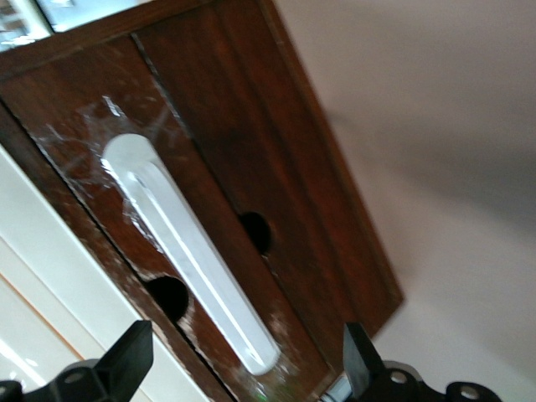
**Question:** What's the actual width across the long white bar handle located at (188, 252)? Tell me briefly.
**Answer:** 3.1 centimetres wide.

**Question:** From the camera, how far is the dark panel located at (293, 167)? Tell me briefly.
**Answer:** Close to 28.7 centimetres.

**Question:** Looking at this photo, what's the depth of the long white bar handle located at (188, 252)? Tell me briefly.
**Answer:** Maybe 23.0 centimetres.

